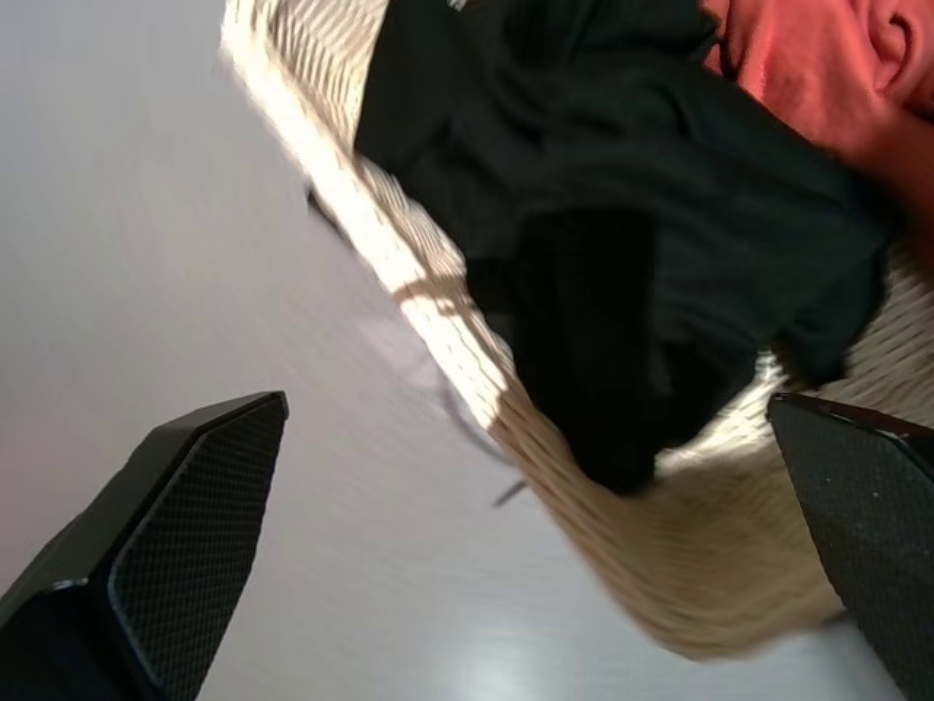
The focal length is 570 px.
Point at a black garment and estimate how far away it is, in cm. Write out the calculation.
Pixel: (653, 230)
Edges: (470, 289), (747, 97)
Apparent size = √((747 - 470)² + (289 - 97)²) = 337 px
True size ≈ 12.4 cm
Depth = focal length · true size / apparent size = 570 · 12.4 / 337 = 21.0 cm
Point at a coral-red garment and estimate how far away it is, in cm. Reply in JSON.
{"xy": [841, 69], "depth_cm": 20.4}
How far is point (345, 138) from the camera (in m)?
0.233
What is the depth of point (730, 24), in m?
0.221
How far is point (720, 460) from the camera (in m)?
0.248
